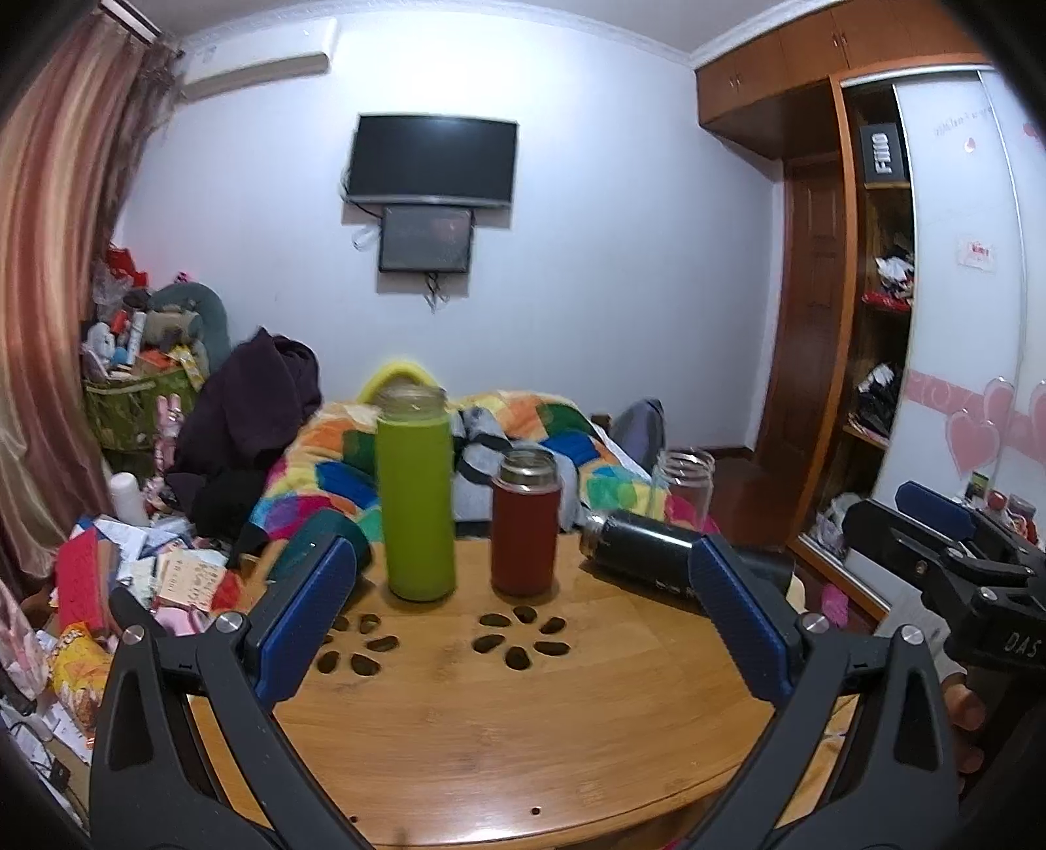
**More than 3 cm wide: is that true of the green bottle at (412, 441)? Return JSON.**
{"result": true}

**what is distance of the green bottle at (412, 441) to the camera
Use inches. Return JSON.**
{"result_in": 11.3}

